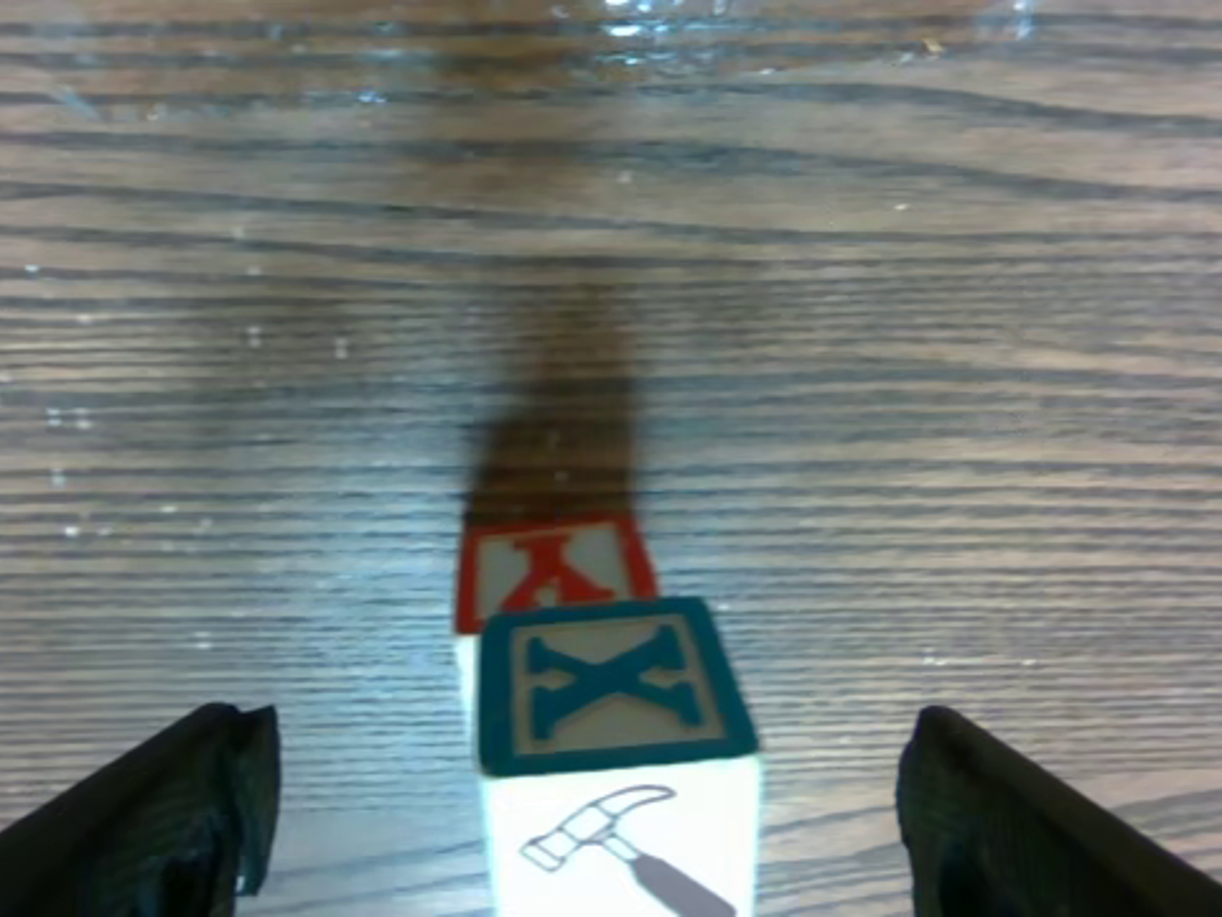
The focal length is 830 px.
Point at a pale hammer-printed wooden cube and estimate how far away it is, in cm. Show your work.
Location: (614, 724)
Endpoints: (479, 757), (757, 757)
Size in pixels = 757 − 479 = 278 px
True size ≈ 2.9 cm
Distance from the camera = focal length × true size ÷ size in pixels = 830 × 2.9 ÷ 278 = 8.7 cm
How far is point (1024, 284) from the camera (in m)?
0.127
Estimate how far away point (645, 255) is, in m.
0.122
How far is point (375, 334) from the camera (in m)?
0.125
